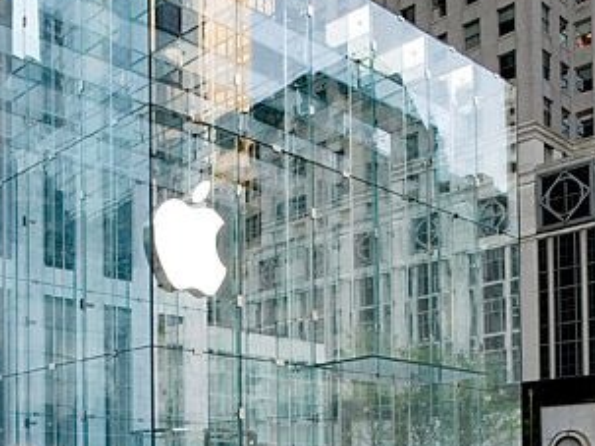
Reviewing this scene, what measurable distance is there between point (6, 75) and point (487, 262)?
10.9 metres

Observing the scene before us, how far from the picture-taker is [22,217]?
20.8m

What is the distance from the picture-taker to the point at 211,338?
17724mm

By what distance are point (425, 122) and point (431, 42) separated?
1.78 meters

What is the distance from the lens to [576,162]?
68.9m

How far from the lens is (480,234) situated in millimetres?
24771

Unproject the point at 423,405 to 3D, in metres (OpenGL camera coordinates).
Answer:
(2.45, -3.57, -22.57)

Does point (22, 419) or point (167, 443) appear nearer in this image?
point (167, 443)

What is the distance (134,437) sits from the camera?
17.0m

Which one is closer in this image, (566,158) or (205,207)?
(205,207)

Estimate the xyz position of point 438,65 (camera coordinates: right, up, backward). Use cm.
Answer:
(292, 327, -2412)

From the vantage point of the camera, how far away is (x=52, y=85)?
20.2m

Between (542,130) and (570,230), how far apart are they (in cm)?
796

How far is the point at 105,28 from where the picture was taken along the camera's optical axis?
1847cm

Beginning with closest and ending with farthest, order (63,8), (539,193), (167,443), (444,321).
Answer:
(167,443) < (63,8) < (444,321) < (539,193)

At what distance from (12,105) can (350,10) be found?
263 inches

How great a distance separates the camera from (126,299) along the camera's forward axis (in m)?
17.3

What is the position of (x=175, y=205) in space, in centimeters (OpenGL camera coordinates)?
(-188, 27, -1759)

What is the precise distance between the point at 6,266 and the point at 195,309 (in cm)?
527

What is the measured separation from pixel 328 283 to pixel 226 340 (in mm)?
3441

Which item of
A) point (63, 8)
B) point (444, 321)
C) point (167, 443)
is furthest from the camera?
point (444, 321)

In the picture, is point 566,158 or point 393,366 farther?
point 566,158

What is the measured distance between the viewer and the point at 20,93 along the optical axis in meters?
21.2
